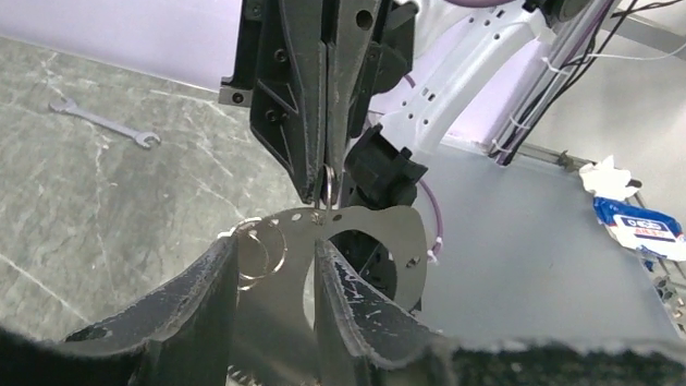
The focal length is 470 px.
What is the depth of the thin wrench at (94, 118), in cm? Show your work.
Physical size ≈ 17.1 cm
Opposite edges: (52, 101), (156, 143)
Apparent size = sqrt((156 - 52)^2 + (143 - 101)^2) = 112 px
Distance from the camera = focal length * physical size / apparent size = 470 * 17.1 / 112 = 71.8 cm
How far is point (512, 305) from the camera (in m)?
0.605
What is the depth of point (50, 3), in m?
0.786
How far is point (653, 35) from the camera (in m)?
0.692
